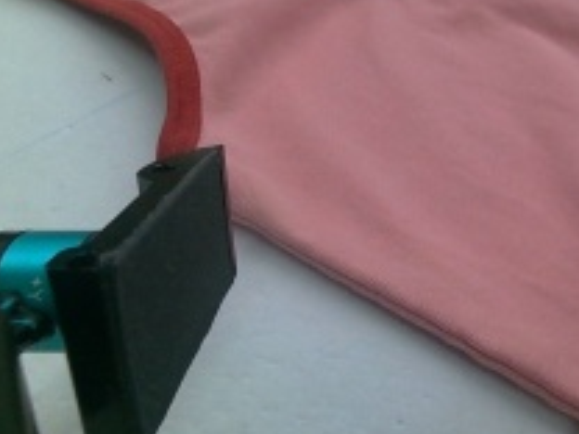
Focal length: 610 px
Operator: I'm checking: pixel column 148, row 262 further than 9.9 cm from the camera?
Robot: no
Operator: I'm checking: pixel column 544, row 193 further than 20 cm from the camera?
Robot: no
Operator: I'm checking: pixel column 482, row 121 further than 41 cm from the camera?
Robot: no
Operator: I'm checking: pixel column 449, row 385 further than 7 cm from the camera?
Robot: yes
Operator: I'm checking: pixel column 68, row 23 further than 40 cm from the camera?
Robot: no
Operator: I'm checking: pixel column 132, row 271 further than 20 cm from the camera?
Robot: no
